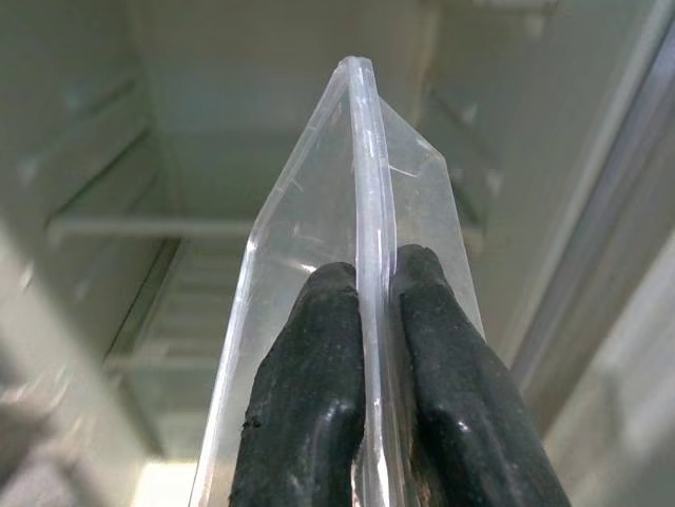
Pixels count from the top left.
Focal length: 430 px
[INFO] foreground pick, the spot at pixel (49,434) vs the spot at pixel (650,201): the spot at pixel (650,201)
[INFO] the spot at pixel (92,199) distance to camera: 41 cm
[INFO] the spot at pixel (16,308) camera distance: 32 cm
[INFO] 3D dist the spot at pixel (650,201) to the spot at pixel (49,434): 46 cm
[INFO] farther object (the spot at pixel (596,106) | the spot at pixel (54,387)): the spot at pixel (54,387)
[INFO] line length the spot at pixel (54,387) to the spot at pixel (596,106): 45 cm
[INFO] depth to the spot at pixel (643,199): 20 cm
